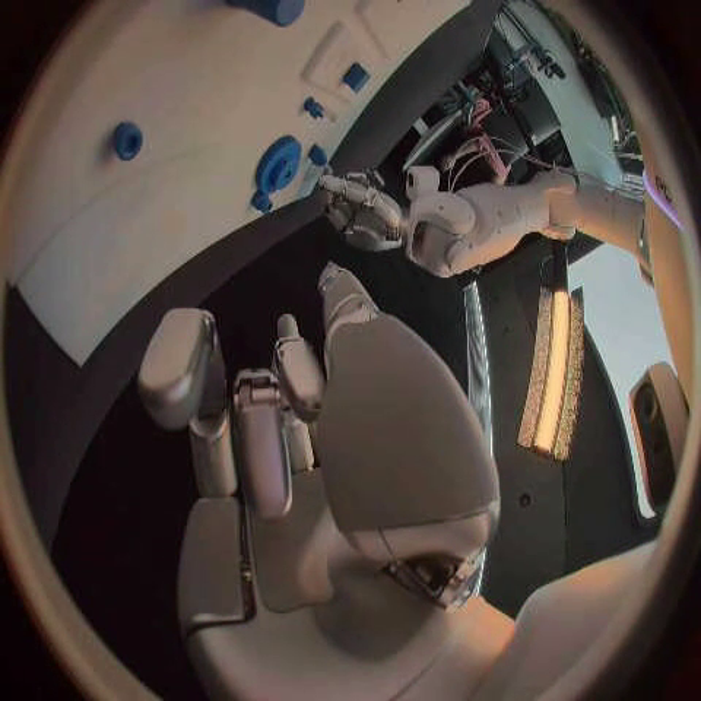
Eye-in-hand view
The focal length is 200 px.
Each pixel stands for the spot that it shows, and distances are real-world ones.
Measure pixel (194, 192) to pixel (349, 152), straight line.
Around 13.0 in

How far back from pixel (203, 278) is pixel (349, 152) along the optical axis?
Around 3.7 in

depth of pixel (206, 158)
Around 3.8 in

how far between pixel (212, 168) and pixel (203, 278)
Around 6.1 in

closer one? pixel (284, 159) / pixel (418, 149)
Pixel (284, 159)

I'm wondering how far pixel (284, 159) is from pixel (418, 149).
Around 67.9 in

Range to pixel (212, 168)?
Around 4.3 in

